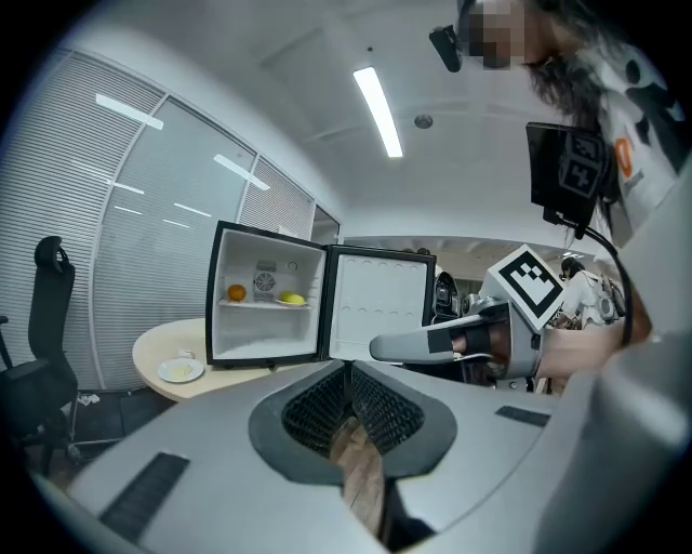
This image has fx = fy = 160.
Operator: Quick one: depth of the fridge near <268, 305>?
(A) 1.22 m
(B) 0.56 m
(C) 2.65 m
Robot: (B)
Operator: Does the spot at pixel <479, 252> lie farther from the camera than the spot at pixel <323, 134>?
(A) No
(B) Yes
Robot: (B)
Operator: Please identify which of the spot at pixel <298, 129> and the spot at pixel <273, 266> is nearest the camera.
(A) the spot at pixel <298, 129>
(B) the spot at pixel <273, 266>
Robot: (B)
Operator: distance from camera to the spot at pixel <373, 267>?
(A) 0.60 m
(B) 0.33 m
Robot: (A)
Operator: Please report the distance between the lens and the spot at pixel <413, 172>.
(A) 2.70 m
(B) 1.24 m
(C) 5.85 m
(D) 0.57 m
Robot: (A)
